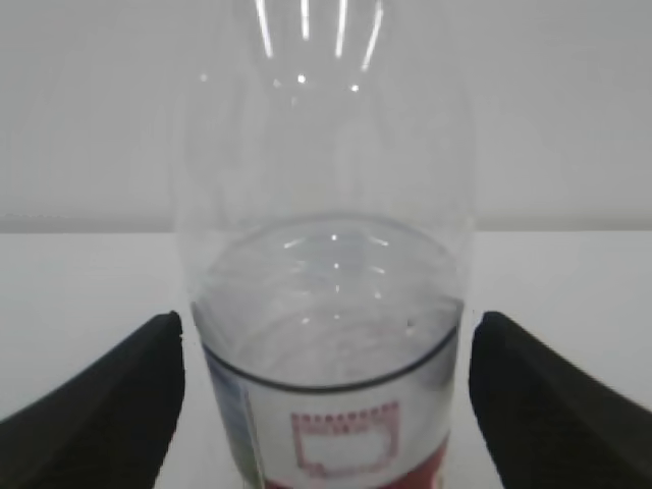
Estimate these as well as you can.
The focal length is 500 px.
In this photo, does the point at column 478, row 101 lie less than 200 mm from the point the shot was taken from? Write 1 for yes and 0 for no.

0

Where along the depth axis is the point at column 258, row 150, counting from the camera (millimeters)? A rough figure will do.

343

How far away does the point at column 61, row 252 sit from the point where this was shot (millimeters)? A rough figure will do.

342

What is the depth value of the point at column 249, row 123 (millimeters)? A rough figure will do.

333

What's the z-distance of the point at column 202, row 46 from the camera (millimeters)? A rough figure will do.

307

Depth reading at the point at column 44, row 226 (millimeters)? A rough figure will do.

383

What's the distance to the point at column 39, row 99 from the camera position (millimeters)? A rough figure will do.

331

